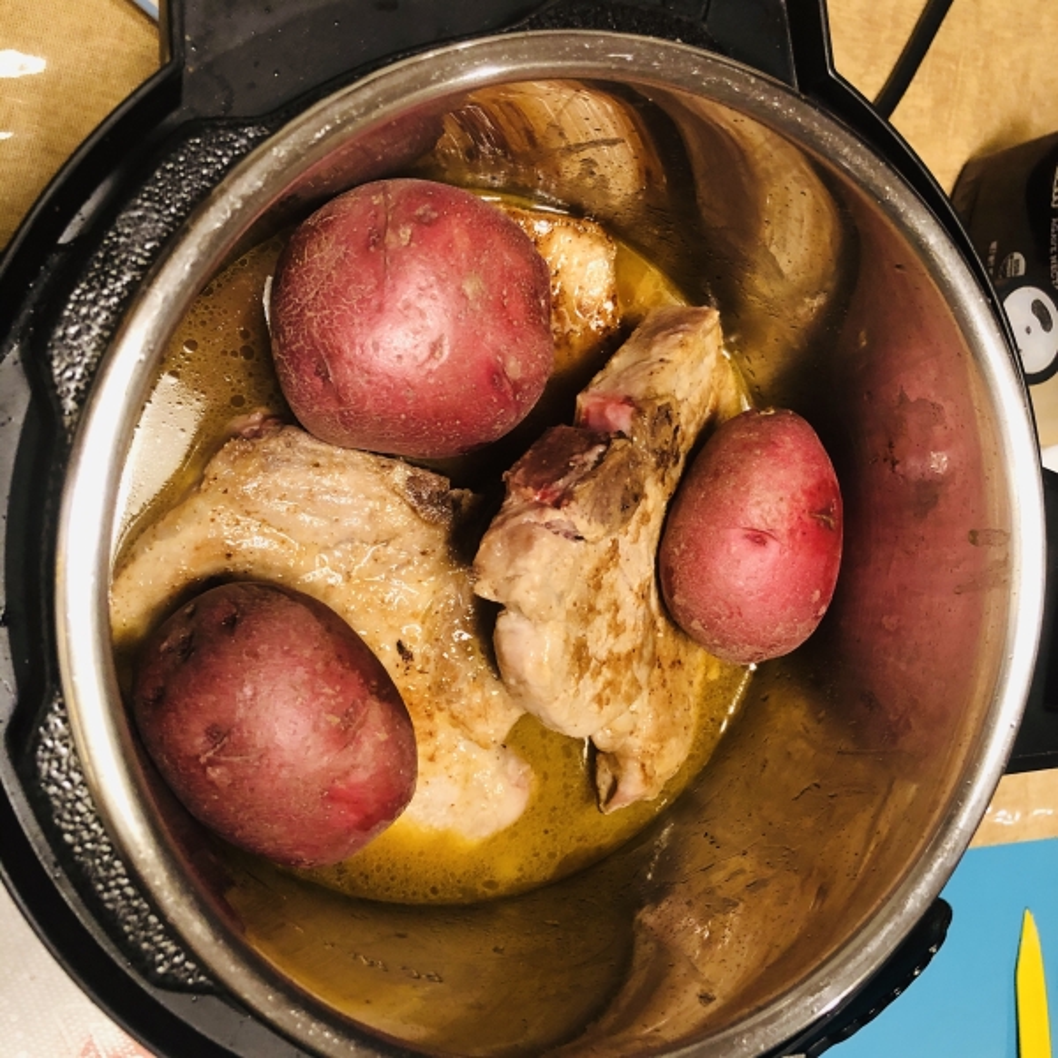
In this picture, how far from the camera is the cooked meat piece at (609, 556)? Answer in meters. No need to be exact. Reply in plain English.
Seen from the camera, the cooked meat piece at (609, 556) lies at a depth of 0.40 meters.
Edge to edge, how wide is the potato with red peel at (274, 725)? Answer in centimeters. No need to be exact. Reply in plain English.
The potato with red peel at (274, 725) measures 7 centimeters across.
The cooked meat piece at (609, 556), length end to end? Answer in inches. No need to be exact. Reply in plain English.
A ruler laid along the cooked meat piece at (609, 556) would read about 5 inches.
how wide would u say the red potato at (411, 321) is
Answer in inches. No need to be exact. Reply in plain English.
Width-wise, the red potato at (411, 321) comes in at 3 inches.
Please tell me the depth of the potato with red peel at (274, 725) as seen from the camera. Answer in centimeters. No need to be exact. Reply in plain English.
The camera is separated from the potato with red peel at (274, 725) by 36 centimeters.
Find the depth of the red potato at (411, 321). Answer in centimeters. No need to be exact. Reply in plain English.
Relative to the camera, the red potato at (411, 321) sits at a depth of 37 centimeters.
